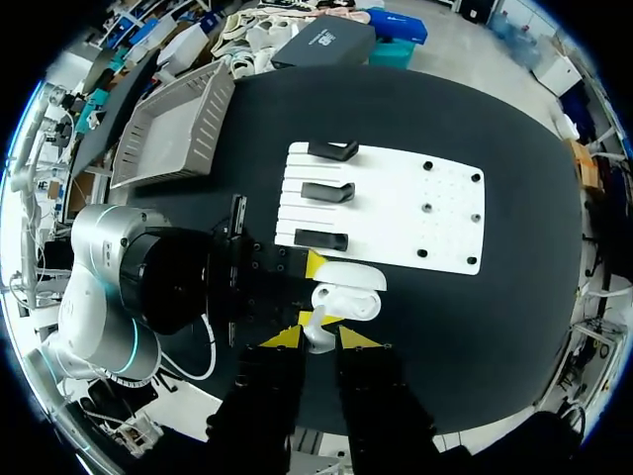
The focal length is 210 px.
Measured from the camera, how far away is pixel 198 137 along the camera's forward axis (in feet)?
0.855

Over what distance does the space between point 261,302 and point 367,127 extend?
0.910 ft

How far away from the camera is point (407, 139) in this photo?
0.259 metres

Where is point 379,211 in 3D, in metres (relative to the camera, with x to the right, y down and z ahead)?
(0.076, -0.049, 0.263)

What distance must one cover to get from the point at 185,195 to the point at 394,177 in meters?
0.367

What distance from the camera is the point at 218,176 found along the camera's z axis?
12.48 inches

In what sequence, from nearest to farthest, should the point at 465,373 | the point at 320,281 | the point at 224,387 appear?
the point at 320,281 → the point at 465,373 → the point at 224,387

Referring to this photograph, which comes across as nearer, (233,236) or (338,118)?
(233,236)

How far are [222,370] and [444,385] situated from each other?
0.414 metres

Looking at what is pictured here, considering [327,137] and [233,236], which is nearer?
[233,236]

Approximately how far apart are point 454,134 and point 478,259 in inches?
7.79

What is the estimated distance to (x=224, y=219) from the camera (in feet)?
1.031

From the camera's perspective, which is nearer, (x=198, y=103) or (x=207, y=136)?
(x=207, y=136)

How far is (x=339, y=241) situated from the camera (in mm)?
242

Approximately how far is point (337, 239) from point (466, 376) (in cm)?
33.0

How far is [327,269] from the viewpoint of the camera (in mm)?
134

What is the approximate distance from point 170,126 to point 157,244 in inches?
18.97

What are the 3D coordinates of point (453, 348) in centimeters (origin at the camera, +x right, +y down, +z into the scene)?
(20.8, 15.7, 25.2)

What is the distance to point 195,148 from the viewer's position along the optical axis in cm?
26.3

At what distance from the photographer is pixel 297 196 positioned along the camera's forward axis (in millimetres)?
283

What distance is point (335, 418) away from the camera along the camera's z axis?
28.8 centimetres

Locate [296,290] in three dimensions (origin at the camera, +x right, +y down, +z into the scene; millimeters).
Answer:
(-18, 31, 151)

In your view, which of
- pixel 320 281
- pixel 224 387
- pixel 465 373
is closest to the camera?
pixel 320 281
